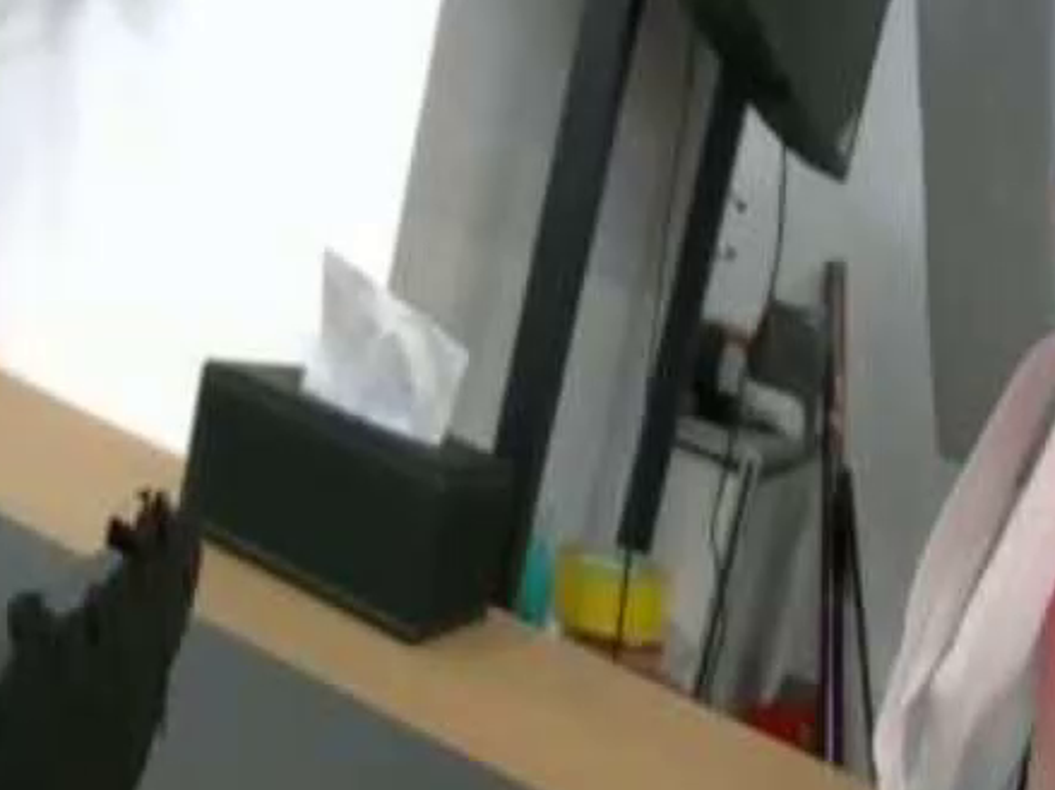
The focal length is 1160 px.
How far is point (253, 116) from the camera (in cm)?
98.4
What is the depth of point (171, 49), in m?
1.005
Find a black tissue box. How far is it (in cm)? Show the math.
Position in the image: (364, 517)
Edges: (193, 436), (501, 570)
Size in pixels = √((501 − 193)² + (570 − 436)²) = 336 px
Physical size ≈ 23.5 cm
Distance = focal length × physical size / size in pixels = 1160 × 23.5 / 336 = 81.1 cm
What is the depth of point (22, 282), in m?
1.080
